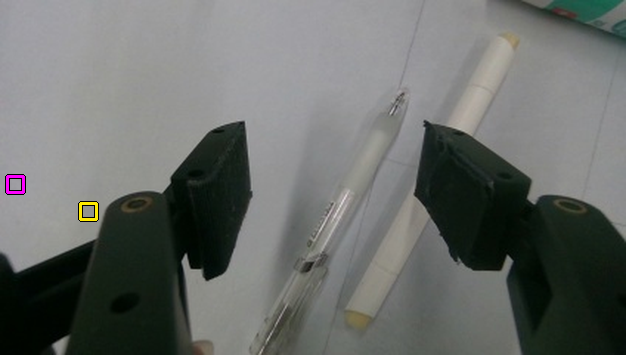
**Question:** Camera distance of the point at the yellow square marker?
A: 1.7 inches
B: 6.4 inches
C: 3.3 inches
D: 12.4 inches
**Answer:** B

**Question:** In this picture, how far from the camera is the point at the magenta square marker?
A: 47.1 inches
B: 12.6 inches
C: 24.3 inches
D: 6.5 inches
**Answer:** D

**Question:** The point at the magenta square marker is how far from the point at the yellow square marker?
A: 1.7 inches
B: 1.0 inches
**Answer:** A

